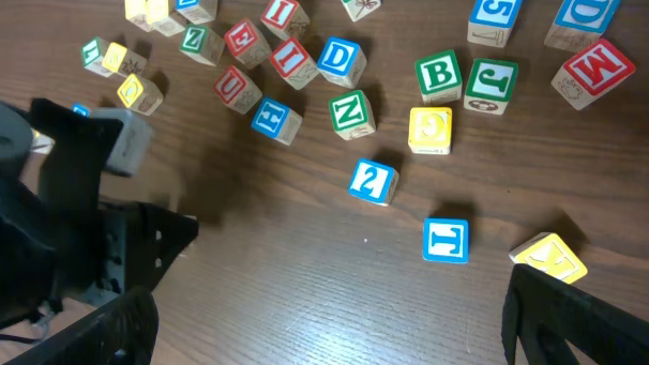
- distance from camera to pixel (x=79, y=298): 22.5cm.
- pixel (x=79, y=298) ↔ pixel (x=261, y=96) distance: 22.6cm.
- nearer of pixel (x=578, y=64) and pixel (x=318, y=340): Pixel (x=578, y=64).
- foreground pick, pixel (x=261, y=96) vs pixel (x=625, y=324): Pixel (x=625, y=324).
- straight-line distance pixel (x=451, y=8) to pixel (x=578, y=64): 11.4cm.
